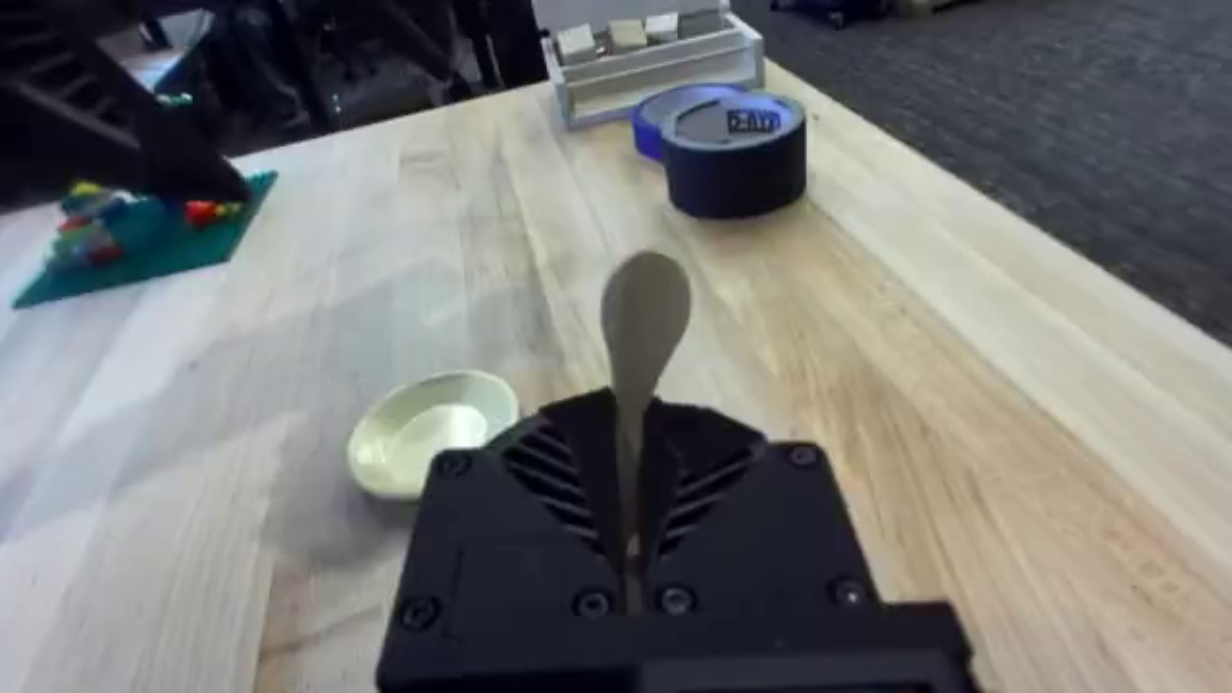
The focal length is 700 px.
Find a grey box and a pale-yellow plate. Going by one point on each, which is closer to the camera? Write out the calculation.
Grey box: pixel (649, 56), depth ≈ 61.7 cm
Pale-yellow plate: pixel (428, 428), depth ≈ 33.3 cm
Compare the depths: 33.3 < 61.7
Closer: pale-yellow plate
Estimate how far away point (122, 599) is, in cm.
28.8
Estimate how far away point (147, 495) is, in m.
0.336
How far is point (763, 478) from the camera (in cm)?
13.7
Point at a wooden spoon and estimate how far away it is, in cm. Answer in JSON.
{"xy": [641, 343], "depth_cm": 17.4}
